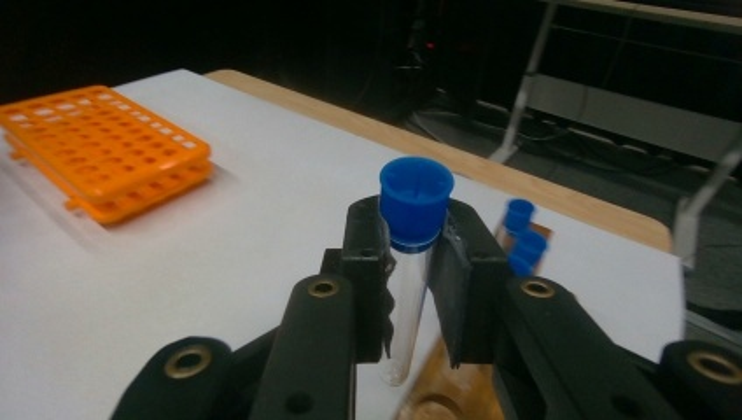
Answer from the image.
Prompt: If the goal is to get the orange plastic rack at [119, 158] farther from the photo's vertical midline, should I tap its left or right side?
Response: right

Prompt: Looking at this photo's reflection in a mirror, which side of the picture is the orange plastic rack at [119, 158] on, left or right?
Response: right

